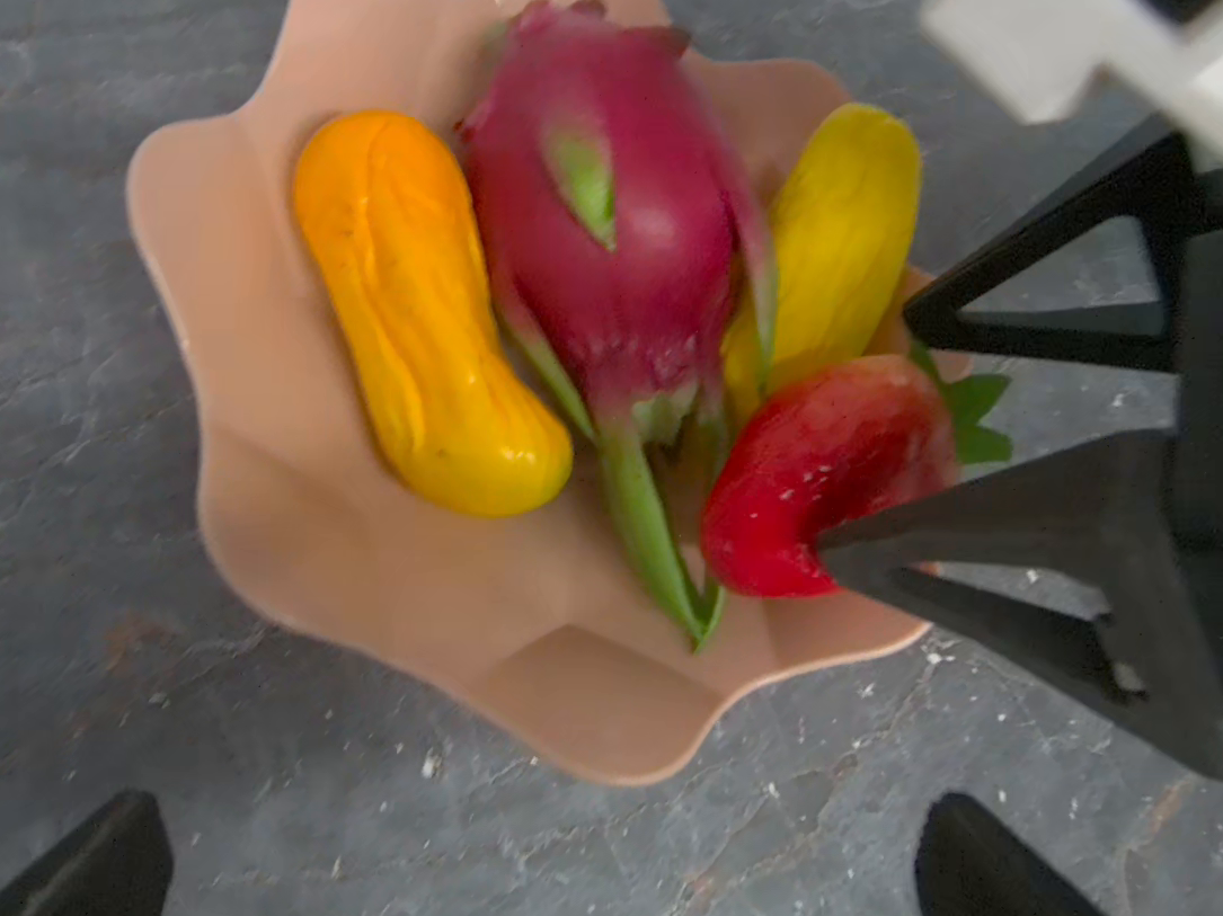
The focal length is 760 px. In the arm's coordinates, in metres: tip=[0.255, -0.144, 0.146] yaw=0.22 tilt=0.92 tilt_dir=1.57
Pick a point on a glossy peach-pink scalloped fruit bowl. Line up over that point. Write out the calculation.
Glossy peach-pink scalloped fruit bowl: at (512, 613)
Spot straight below the gripper: (393, 807)
Gap right in the picture ~ 0.027 m
Gap up in the picture ~ 0.047 m
Picture right, in the arm's axes = (cos(yaw), sin(yaw)) = (cos(0.22), sin(0.22)) = (0.976, 0.218)
Picture up, in the arm's axes = (-sin(yaw), cos(yaw)) = (-0.218, 0.976)
Move = gap right * picture right + gap up * picture up = 0.027 * (0.976, 0.218) + 0.047 * (-0.218, 0.976) = (0.016, 0.052) m
New position = tip + move = (0.255, -0.144) + (0.016, 0.052) = (0.271, -0.092) m
Length of the move = sqrt(0.016**2 + 0.052**2) = 0.054 m
Already lined up (within 0.02 m)? 0.054 >= 0.02, so no
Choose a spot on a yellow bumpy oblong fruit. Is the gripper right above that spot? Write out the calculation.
Yellow bumpy oblong fruit: at (473, 444)
Spot straight below the gripper: (393, 807)
Gap right in the picture ~ 0.010 m
Gap up in the picture ~ 0.085 m
Picture right, in the arm's axes = (cos(yaw), sin(yaw)) = (cos(0.22), sin(0.22)) = (0.976, 0.218)
Picture up, in the arm's axes = (-sin(yaw), cos(yaw)) = (-0.218, 0.976)
Move = gap right * picture right + gap up * picture up = 0.010 * (0.976, 0.218) + 0.085 * (-0.218, 0.976) = (-0.009, 0.085) m
New position = tip + move = (0.255, -0.144) + (-0.009, 0.085) = (0.246, -0.059) m
Length of the move = sqrt((-0.009)**2 + 0.085**2) = 0.085 m
Lined up (within 0.02 m)? 0.085 >= 0.02, so no
